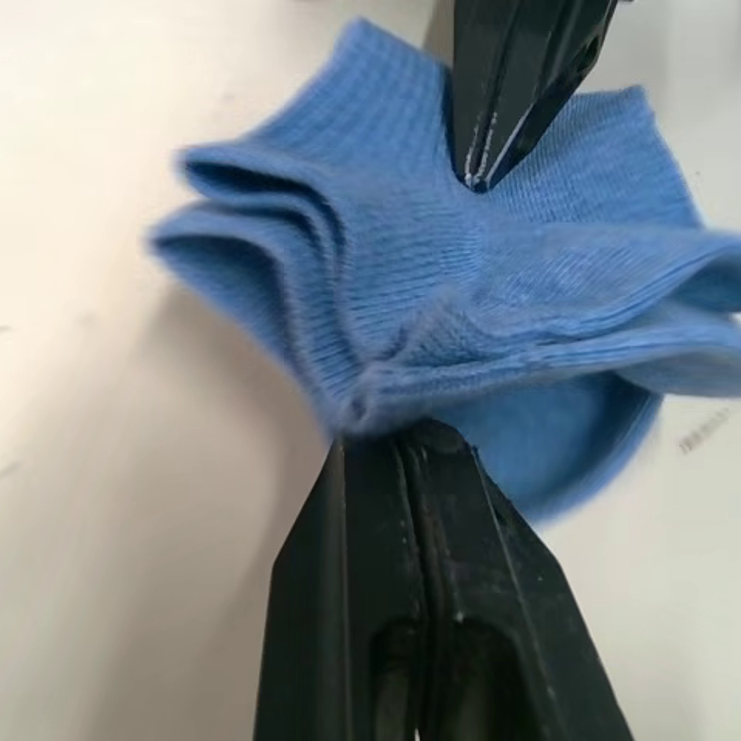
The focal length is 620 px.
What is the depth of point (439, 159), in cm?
12.8
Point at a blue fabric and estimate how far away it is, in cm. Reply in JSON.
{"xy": [451, 340], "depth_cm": 8.3}
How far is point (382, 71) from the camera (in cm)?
12.7
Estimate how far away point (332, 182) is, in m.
0.10
